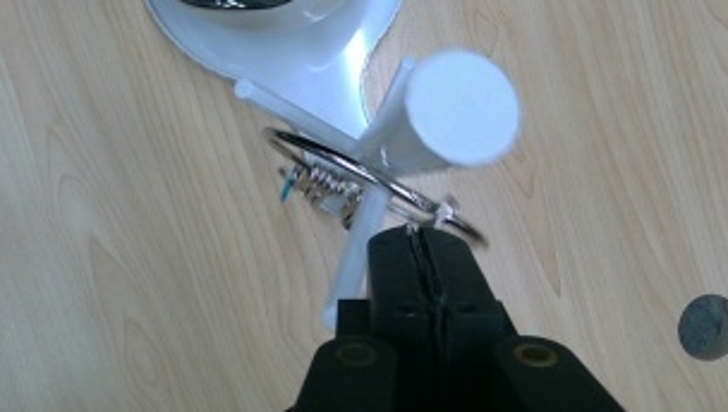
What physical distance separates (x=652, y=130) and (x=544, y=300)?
142 millimetres

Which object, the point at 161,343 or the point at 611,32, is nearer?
the point at 161,343

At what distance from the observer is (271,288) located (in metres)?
0.339

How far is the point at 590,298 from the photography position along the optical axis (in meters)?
0.364

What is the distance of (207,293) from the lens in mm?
334

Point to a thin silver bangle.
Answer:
[341, 166]

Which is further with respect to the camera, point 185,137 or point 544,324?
point 544,324

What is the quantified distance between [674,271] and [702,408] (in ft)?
0.353

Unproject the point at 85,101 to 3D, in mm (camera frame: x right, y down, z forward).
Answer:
(-172, -64, 326)

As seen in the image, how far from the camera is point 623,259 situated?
0.366m

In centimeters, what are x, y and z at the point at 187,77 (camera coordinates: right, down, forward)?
(-11.1, -8.0, 33.3)

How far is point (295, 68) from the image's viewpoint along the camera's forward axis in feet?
1.089

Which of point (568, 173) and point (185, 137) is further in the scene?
point (568, 173)

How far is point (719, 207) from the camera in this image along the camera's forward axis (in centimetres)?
37.4

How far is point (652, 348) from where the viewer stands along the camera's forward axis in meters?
0.371

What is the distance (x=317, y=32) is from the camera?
13.08 inches

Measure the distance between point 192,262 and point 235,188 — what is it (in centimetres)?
5.5

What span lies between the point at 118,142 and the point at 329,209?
138 mm
